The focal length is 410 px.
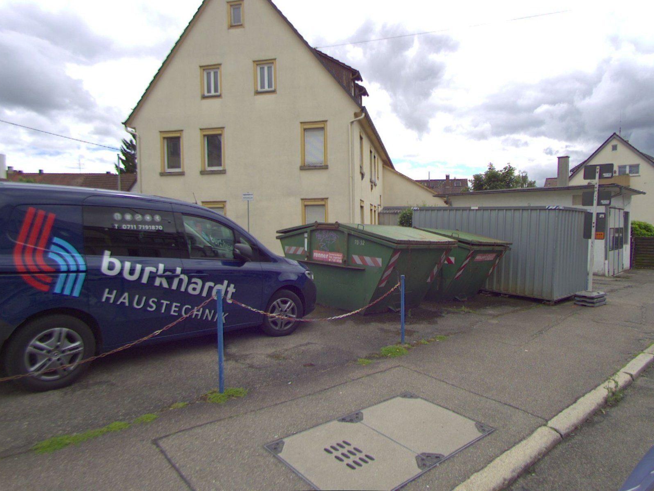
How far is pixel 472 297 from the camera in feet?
30.0

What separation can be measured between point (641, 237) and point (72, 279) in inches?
1176

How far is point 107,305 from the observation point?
12.9 ft

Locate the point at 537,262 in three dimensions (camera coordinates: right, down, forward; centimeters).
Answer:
(484, 38, 913)

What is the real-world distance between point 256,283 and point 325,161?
1230cm

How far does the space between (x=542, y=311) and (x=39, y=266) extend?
791cm

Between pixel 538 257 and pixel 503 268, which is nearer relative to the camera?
pixel 538 257

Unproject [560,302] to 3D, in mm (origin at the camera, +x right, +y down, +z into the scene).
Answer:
(5217, 1227, 8875)

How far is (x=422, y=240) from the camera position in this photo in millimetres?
6776

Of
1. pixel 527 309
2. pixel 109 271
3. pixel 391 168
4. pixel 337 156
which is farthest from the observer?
pixel 391 168

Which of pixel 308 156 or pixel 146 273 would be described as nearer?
pixel 146 273

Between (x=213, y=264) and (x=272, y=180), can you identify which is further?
(x=272, y=180)

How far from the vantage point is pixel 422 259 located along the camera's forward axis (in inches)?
283

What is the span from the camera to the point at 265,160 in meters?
17.4

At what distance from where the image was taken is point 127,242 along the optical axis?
15.9 feet

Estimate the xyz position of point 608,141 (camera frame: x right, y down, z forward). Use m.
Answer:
(32.29, -11.44, 45.20)

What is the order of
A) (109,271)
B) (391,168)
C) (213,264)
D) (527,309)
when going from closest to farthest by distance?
1. (109,271)
2. (213,264)
3. (527,309)
4. (391,168)

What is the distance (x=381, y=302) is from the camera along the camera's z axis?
7.17m

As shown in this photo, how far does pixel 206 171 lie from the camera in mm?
18031

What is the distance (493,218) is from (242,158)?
11333 mm

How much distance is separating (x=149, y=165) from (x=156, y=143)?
1002 millimetres

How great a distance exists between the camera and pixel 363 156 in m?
19.1

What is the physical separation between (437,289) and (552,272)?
3249mm
